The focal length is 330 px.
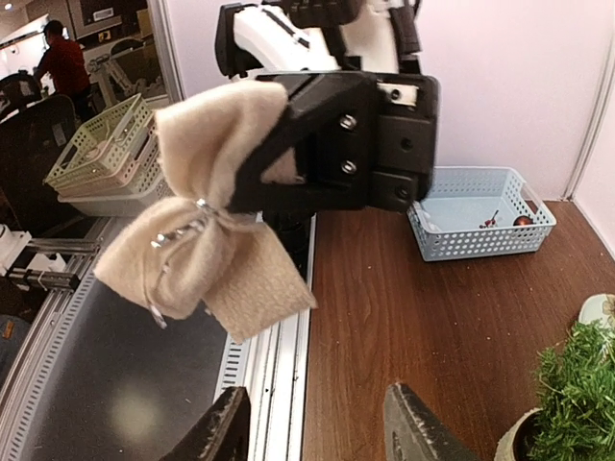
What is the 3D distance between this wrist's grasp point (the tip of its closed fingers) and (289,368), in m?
0.38

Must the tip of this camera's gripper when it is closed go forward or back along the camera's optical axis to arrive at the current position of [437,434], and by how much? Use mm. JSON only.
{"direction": "back", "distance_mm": 31}

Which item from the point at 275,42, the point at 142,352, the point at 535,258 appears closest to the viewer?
the point at 275,42

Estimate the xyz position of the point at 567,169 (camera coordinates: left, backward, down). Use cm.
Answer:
(-70.2, -69.5, -16.2)

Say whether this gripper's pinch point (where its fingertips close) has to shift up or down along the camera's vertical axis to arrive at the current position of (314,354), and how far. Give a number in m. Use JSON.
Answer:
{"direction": "down", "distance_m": 0.133}

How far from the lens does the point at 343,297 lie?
0.54m

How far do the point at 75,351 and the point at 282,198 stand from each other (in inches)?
22.93

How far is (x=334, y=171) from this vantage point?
148mm

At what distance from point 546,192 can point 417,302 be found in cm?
57.9

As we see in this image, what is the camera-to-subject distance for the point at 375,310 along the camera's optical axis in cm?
51.1

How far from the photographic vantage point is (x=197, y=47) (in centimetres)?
56.8

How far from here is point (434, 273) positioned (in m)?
0.56

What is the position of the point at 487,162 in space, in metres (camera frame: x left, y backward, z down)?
(-0.432, -0.713, -0.162)

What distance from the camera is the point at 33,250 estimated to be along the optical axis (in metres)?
0.66

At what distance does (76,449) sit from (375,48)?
23.87 inches

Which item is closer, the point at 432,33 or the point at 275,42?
the point at 275,42

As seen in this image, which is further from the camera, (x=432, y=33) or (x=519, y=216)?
(x=519, y=216)

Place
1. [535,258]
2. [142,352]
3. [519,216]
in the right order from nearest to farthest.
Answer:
1. [142,352]
2. [535,258]
3. [519,216]

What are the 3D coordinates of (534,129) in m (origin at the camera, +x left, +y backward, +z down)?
(-0.541, -0.640, -0.242)

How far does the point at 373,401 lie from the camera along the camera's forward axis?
39.6 centimetres

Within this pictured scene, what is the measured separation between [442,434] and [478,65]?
28.03 inches

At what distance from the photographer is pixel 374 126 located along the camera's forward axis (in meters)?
0.14

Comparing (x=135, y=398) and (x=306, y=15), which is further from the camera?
(x=135, y=398)

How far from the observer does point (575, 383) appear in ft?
0.61

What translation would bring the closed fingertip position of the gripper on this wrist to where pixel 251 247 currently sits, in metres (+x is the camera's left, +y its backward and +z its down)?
(0.024, -0.027, -0.048)

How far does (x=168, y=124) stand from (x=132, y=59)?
1.27 m

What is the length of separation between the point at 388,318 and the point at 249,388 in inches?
9.46
